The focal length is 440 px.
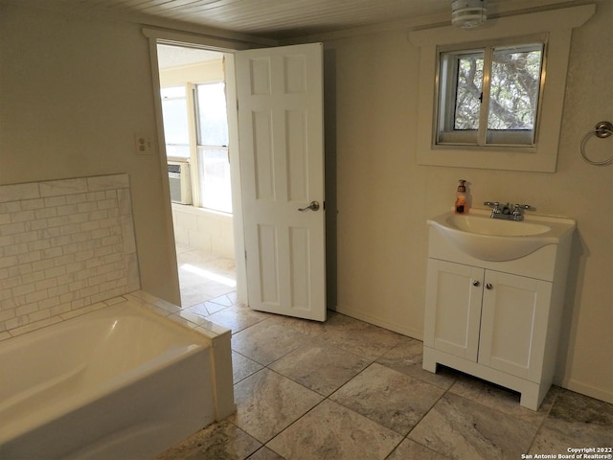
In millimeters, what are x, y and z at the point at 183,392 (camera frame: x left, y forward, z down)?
(573, 2035, 756)

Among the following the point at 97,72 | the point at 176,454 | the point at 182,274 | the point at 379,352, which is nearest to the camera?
the point at 176,454

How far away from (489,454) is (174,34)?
2.83 metres

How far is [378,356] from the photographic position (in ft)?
9.22

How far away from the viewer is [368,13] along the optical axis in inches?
98.7

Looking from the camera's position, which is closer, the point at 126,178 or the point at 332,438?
the point at 332,438

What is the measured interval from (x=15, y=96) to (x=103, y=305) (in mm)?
1194

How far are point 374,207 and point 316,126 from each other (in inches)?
26.9

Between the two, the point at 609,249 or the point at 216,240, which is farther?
the point at 216,240

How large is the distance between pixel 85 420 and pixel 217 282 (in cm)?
250

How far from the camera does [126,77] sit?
250 centimetres

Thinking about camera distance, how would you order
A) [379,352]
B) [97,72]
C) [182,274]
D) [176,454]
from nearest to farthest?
[176,454]
[97,72]
[379,352]
[182,274]

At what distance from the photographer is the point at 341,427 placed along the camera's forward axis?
7.05 feet

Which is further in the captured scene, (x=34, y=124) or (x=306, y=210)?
(x=306, y=210)

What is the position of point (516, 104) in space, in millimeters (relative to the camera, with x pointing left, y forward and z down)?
(-1168, 2428, -694)

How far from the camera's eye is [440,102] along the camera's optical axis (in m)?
2.64

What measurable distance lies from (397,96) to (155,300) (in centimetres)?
196

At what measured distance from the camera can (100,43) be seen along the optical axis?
2.37 metres

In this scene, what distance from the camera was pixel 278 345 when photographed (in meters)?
2.95

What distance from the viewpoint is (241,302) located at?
3652 millimetres

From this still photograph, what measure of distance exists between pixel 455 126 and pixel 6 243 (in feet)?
8.46

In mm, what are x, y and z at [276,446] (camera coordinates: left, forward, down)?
(140, 2031, 1004)

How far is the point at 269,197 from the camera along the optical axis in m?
3.20
